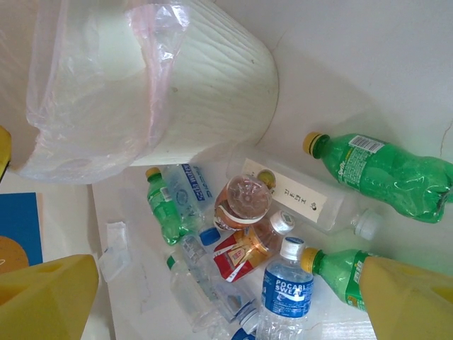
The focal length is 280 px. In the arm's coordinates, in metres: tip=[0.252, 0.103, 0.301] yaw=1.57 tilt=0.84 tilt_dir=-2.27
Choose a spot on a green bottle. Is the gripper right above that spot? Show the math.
Green bottle: pixel (414, 183)
Where the gripper would land: (395, 207)
Error right in the image: about 0.026 m
Error up in the image: about 0.027 m
Image right, in the arm's axes = (cos(yaw), sin(yaw)) = (cos(1.57), sin(1.57)) = (0.001, 1.000)
Image up, in the arm's axes = (-sin(yaw), cos(yaw)) = (-1.000, 0.001)
Move = error right * image right + error up * image up = 0.026 * (0.001, 1.000) + 0.027 * (-1.000, 0.001) = (-0.027, 0.026) m
Goal = tip + move = (0.252, 0.103) + (-0.027, 0.026) = (0.225, 0.129) m
Distance to move = sqrt((-0.027)^2 + 0.026^2) = 0.037 m
Lined up (within 0.02 m)? 0.037 >= 0.02, so no
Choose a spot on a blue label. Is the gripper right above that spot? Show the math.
Blue label: pixel (287, 297)
Where the gripper would land: (395, 207)
Error right in the image: about -0.105 m
Error up in the image: about -0.112 m
Image right, in the arm's axes = (cos(yaw), sin(yaw)) = (cos(1.57), sin(1.57)) = (0.001, 1.000)
Image up, in the arm's axes = (-sin(yaw), cos(yaw)) = (-1.000, 0.001)
Move = error right * image right + error up * image up = -0.105 * (0.001, 1.000) + (-0.112) * (-1.000, 0.001) = (0.112, -0.105) m
Goal = tip + move = (0.252, 0.103) + (0.112, -0.105) = (0.364, -0.002) m
Distance to move = sqrt(0.112^2 + (-0.105)^2) = 0.154 m
Lined up (within 0.02 m)? 0.154 >= 0.02, so no
